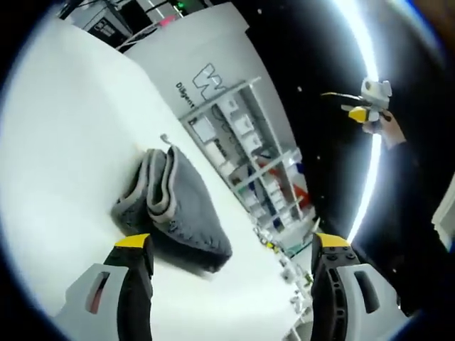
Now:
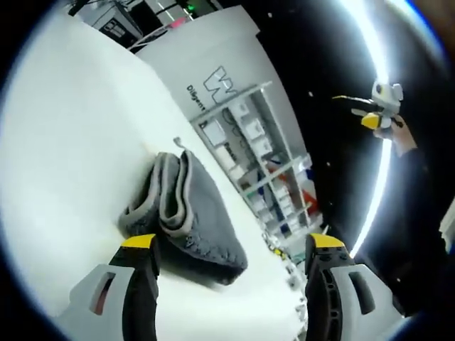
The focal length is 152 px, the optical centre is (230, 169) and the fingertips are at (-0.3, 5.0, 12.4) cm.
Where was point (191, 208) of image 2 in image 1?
[175, 196]
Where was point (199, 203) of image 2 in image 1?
[183, 194]
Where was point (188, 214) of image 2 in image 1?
[171, 202]
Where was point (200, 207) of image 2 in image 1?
[185, 197]
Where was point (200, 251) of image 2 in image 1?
[183, 236]
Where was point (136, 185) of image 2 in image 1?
[126, 179]
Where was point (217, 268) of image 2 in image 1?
[202, 254]
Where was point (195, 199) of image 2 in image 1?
[179, 190]
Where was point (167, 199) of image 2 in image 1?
[154, 190]
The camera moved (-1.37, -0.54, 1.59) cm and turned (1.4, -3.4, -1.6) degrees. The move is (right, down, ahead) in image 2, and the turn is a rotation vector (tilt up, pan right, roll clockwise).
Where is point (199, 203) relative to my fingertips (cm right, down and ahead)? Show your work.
Same point in image 1: (183, 194)
Lens distortion: small
Without the rotation = (183, 194) rotated by (-1.4, 3.4, 1.6) degrees = (192, 196)
Shift in x = 192 − 199 = -7 px, too small to triangulate
Depth by eye ≈ 17.8 cm
Right of the camera = (x − centre x) × depth ÷ focal length = (199 − 230) × 17.8 ÷ 152 = -3.6 cm
Down from the camera = (y − centre y) × depth ÷ focal length = (203 − 169) × 17.8 ÷ 152 = 4.0 cm
From the fingertips = (right, down, depth) − fingertips = (-3.6, 4.0, 17.8) − (-0.3, 5.0, 12.4) = (-3.3, -1.0, 5.4) cm
Between the fingers? no
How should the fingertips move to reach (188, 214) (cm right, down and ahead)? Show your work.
Same point in image 1: (171, 202)
Lens distortion: small
Without the rotation = (171, 202) rotated by (-1.4, 3.4, 1.6) degrees = (180, 204)
Shift in y = 204 − 214 = -10 px
Pixels from centre = 204 − 169 = 35 px
Depth = (focal length × move down − pixels from centre × move ahead) ÷ shift = (152 × (-0.54) − 35 × 1.59) ÷ (-10) = (-82.08 − 55.65) ÷ (-10) = -137.73 ÷ (-10) = 13.8 cm
Right of the camera ≈ -4.1 cm
Down from the camera ≈ 4.4 cm
From the fingertips = (right, down, depth) − fingertips = (-4.1, 4.4, 13.8) − (-0.3, 5.0, 12.4) = (-3.8, -0.6, 1.4) cm
Between the fingers? maybe
